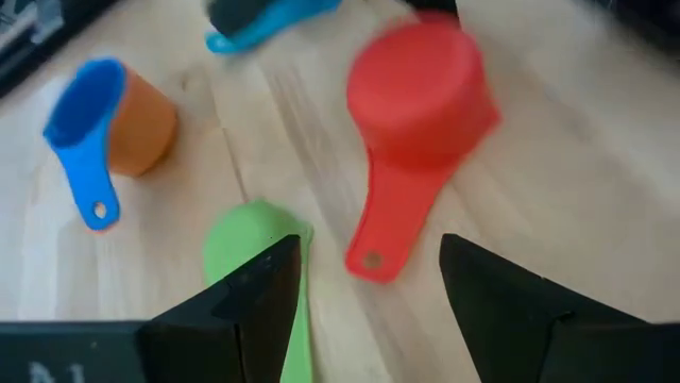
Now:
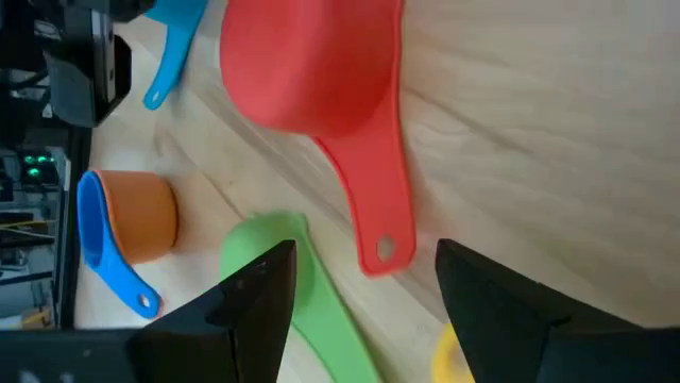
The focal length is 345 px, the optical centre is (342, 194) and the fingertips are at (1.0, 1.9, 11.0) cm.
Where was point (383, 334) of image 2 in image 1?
[333, 367]
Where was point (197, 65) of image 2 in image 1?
[278, 49]
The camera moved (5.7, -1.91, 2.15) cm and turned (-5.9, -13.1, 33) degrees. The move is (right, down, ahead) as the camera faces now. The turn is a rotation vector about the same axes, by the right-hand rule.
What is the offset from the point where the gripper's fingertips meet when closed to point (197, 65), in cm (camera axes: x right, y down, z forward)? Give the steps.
Same point in image 1: (278, 49)
Lens distortion: small
With the camera's turn undone = (278, 49) rotated by (5.9, 13.1, -33) degrees = (274, 52)
Parallax in x = 274 - 197 = 77 px
Pixels from centre = 274 - 342 = -68 px
Depth = (focal length * move right - pixels from centre * move ahead) / parallax = (345 * 5.7 - (-68) * 2.15) / 77 = (1966.5 - (-146.2)) / 77 = 2112.7 / 77 = 27.4 cm
Right of the camera ≈ -11.7 cm
Down from the camera ≈ -10.4 cm
From the fingertips = (right, down, depth) - fingertips = (-11.7, -10.4, 27.4) - (1.0, 1.9, 11.0) = (-12.7, -12.3, 16.4) cm
Between the fingers? no
